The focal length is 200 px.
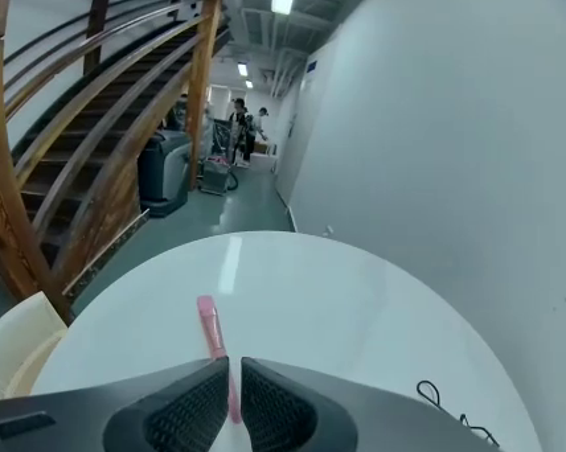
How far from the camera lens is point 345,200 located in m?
1.167

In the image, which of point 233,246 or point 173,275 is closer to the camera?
point 173,275

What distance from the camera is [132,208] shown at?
125.9cm

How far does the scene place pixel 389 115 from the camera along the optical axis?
2.903 ft

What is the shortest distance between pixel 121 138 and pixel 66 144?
0.488m

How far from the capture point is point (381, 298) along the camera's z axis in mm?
263

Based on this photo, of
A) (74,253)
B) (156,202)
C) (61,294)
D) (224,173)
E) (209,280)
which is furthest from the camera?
(224,173)

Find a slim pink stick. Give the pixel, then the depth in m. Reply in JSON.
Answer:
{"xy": [212, 321], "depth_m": 0.152}

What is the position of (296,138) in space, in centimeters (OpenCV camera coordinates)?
(21.1, -118.1, 269.8)

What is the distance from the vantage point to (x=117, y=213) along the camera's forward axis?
105.8 centimetres

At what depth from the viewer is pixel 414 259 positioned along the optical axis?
587 mm

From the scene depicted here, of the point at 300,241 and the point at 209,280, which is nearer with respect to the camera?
the point at 209,280

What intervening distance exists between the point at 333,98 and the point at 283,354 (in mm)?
2036

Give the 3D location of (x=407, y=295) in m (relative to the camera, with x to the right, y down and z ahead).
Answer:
(0.202, 0.101, 0.292)

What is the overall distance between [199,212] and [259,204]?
2.798 feet

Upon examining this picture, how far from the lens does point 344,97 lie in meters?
1.465

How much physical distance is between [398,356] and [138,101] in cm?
206.6

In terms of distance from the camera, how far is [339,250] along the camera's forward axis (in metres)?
0.341
